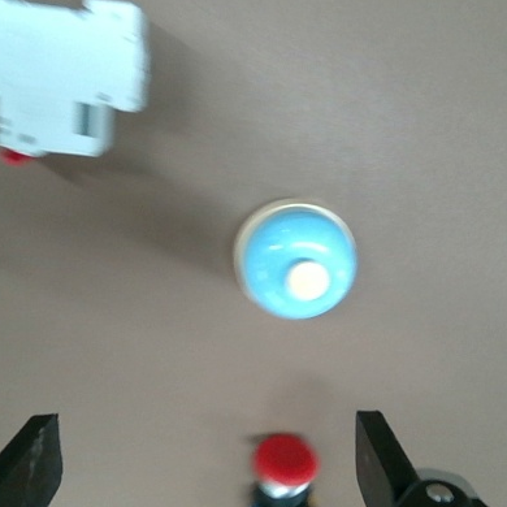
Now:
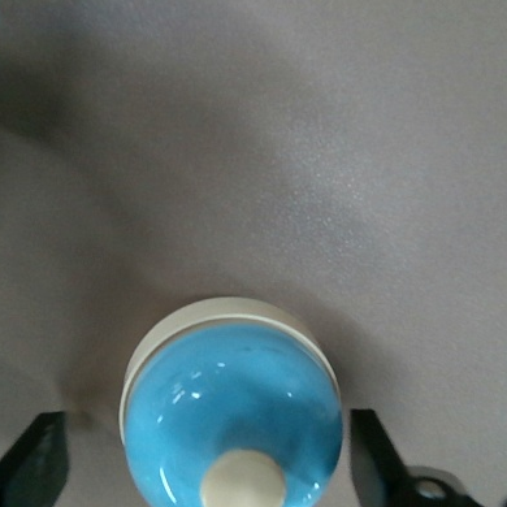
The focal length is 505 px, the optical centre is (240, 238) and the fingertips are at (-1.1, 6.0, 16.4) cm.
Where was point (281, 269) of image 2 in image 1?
[311, 180]
